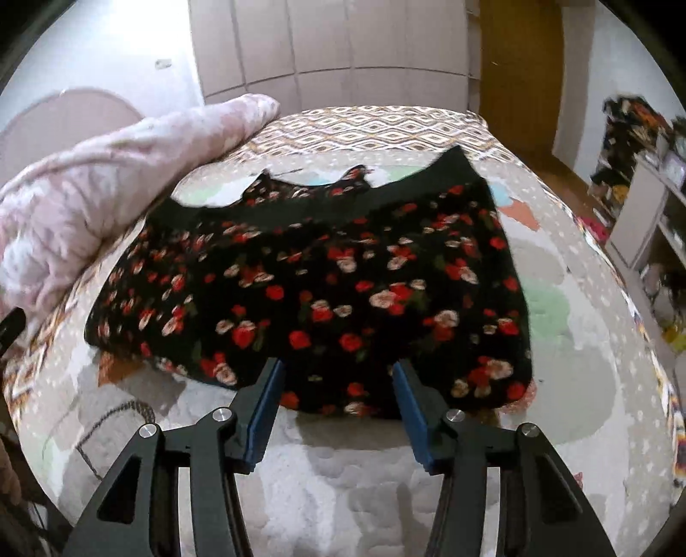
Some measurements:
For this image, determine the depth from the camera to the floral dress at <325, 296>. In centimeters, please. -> 20.4 centimeters
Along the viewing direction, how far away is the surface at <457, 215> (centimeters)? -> 23.9 centimeters
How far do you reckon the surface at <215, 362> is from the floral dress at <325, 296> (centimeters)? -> 9.6 centimeters
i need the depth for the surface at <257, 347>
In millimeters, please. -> 168 millimeters
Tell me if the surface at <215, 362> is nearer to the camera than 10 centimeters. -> No
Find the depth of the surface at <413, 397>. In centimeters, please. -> 8.6 centimeters
